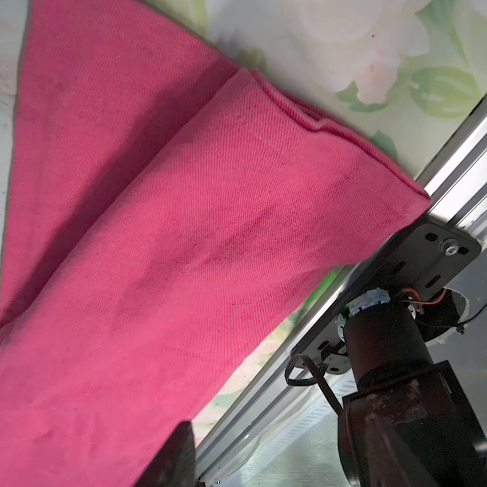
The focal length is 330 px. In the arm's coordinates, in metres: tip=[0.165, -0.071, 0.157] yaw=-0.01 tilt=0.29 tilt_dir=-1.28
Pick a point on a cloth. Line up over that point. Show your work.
Cloth: pixel (194, 196)
Where the gripper would land: (252, 169)
Gap right in the picture ≈ -0.035 m
Gap up in the picture ≈ -0.016 m
Picture right, in the arm's axes = (cos(yaw), sin(yaw)) = (cos(-0.01), sin(-0.01)) = (1.000, -0.010)
Picture up, in the arm's axes = (-sin(yaw), cos(yaw)) = (0.010, 1.000)
Move = gap right × picture right + gap up × picture up = -0.035 × (1.000, -0.010) + (-0.016) × (0.010, 1.000) = (-0.035, -0.016) m
Target = tip + move = (0.165, -0.071) + (-0.035, -0.016) = (0.130, -0.087) m
Length of the move = √((-0.035)² + (-0.016)²) = 0.038 m
Lined up before the move (within 0.02 m)? 0.038 ≥ 0.02, so no
